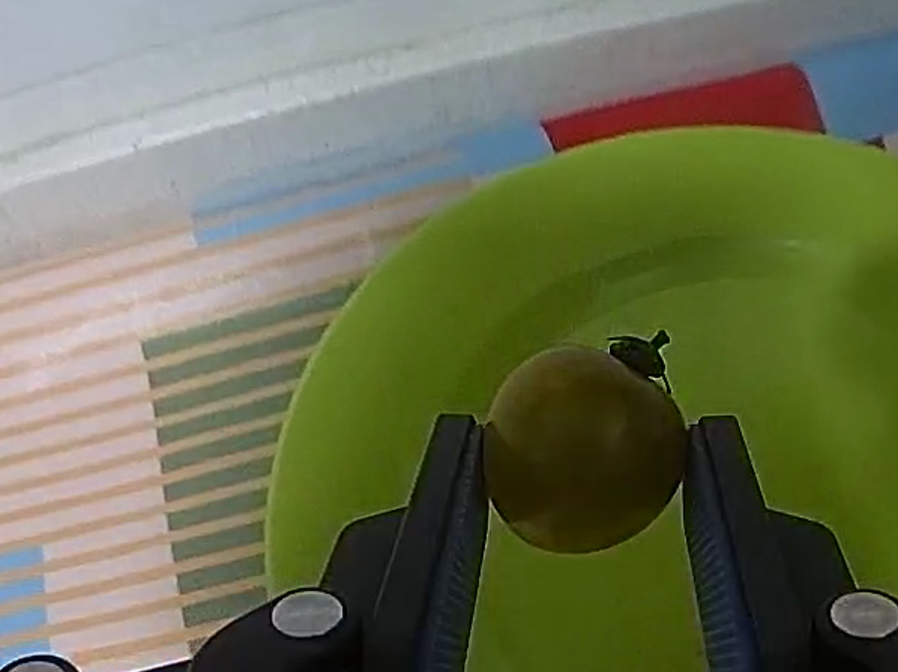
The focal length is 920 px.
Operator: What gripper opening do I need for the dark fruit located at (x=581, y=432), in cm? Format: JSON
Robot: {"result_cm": 2.5}
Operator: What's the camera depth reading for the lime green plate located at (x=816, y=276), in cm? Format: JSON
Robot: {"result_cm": 23.9}
